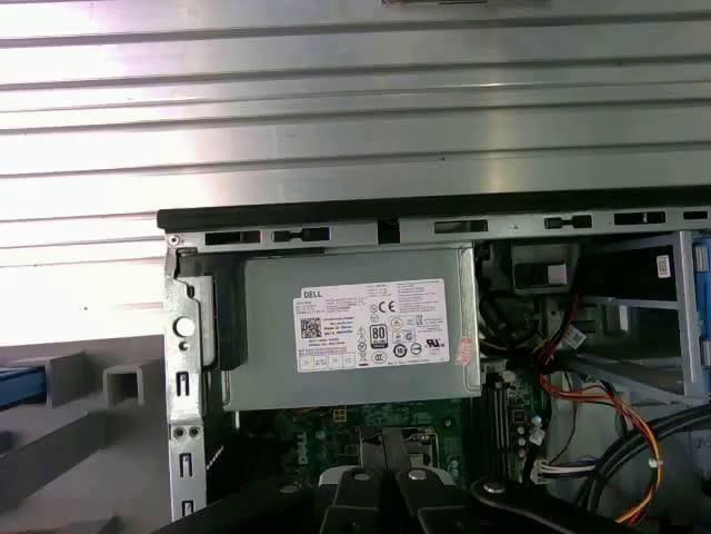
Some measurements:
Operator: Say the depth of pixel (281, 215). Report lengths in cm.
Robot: 21.2
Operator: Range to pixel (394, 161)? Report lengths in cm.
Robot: 38.7
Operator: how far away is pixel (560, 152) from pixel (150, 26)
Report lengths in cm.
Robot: 38.1
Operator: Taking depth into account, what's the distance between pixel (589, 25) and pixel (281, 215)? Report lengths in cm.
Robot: 36.4
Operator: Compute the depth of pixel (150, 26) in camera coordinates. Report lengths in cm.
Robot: 38.4
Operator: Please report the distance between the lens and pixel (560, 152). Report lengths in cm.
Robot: 39.0
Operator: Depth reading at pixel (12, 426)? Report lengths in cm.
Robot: 36.2
